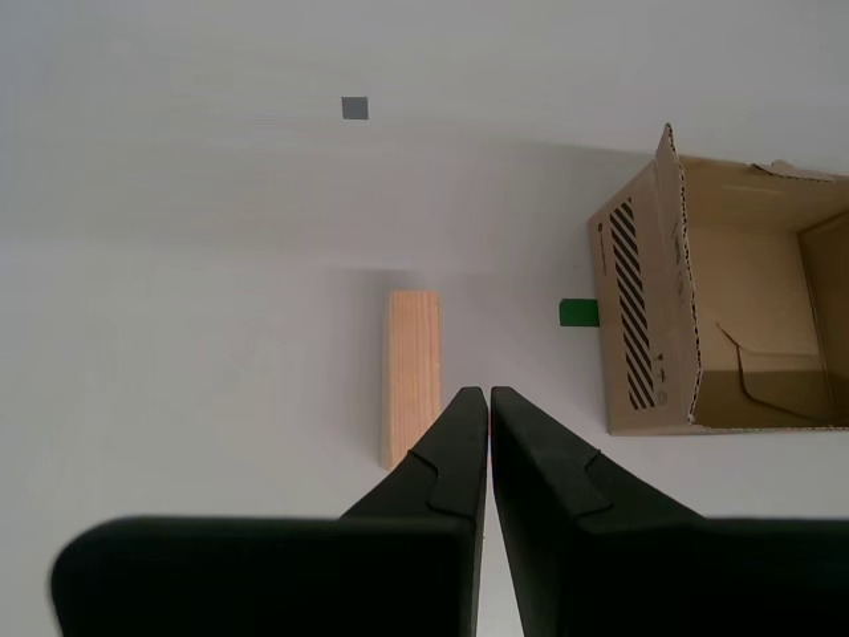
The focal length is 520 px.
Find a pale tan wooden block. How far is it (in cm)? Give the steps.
Pixel: (414, 335)
Edges: (383, 379), (439, 380)
Size in pixels = sqrt((439 - 383)^2 + (380 - 379)^2) = 56 px
True size: about 3.8 cm
Depth = focal length * true size / size in pixels = 520 * 3.8 / 56 = 35.3 cm
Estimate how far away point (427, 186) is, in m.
0.452
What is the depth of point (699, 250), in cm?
49.6
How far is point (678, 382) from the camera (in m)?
0.340
